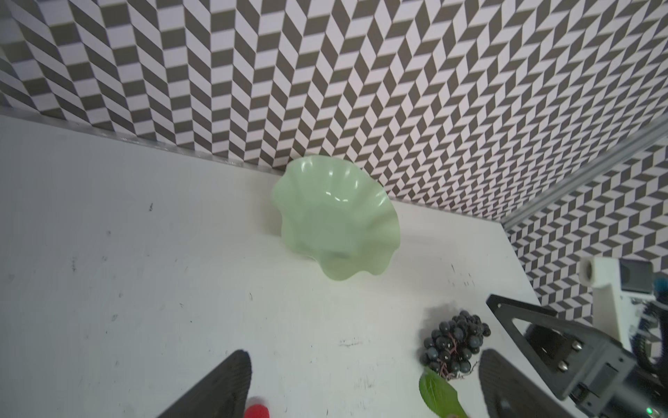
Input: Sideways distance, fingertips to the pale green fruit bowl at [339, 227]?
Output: 1.8 centimeters left
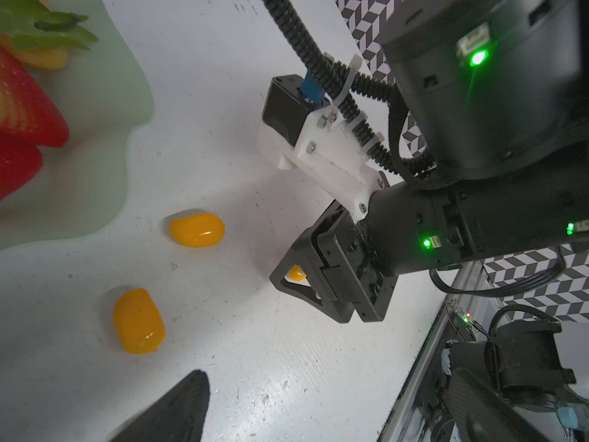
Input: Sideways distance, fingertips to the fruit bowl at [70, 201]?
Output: 13.0 centimeters left
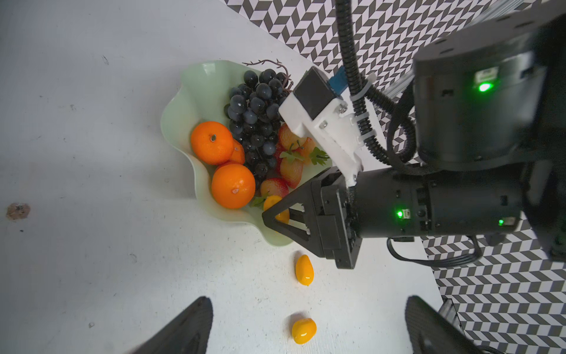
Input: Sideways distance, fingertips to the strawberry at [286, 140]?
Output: 1.5 centimeters left
